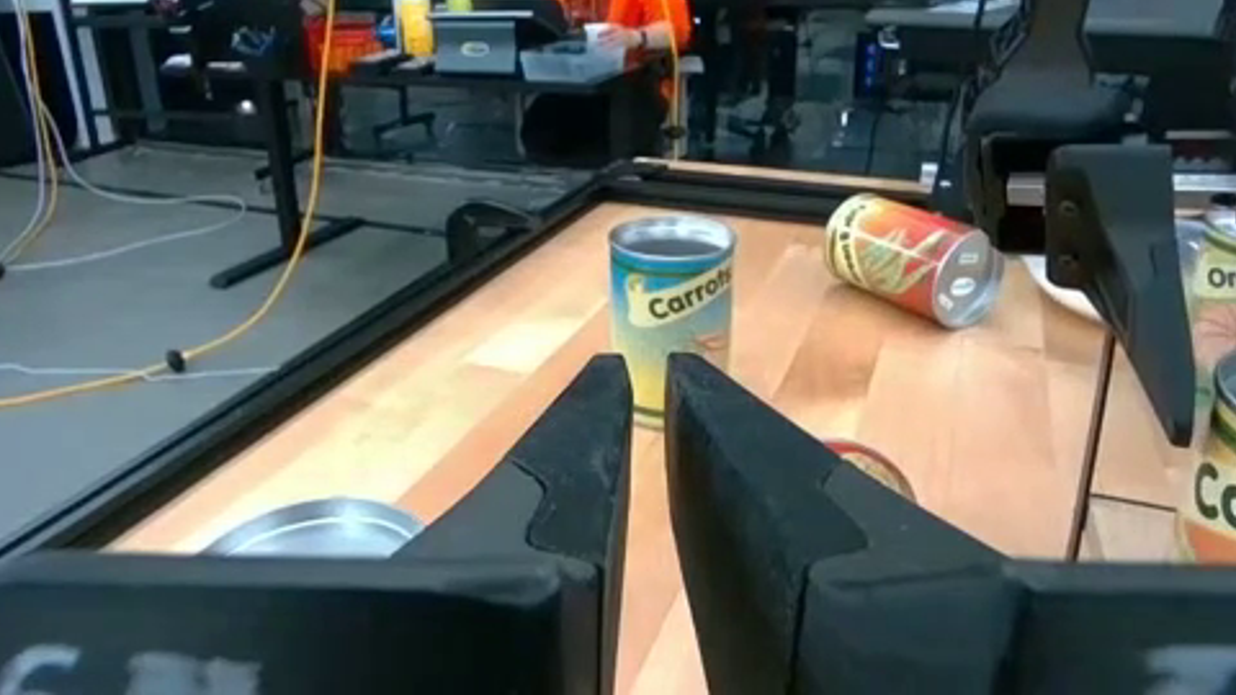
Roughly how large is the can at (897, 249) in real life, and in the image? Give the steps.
True size ≈ 12.1 cm
Endpoints: (829, 219), (996, 293)
Apparent size = sqrt((996 - 829)^2 + (293 - 219)^2) = 183 px
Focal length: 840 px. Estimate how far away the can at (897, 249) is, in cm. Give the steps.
Distance = focal length * true size / apparent size = 840 * 12.1 / 183 = 55.5 cm
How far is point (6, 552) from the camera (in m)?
0.333
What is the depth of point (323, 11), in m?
2.395
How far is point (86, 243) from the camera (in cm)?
330.6
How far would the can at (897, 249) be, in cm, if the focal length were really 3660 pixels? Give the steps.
Distance = focal length * true size / apparent size = 3660 * 12.1 / 183 = 242.0 cm
